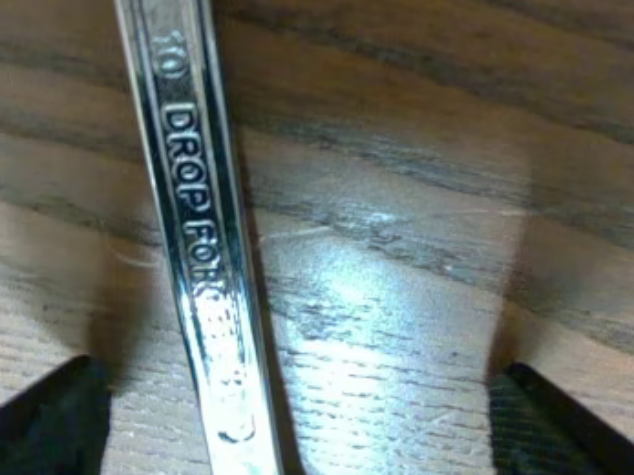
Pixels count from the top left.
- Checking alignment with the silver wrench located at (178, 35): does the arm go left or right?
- Left
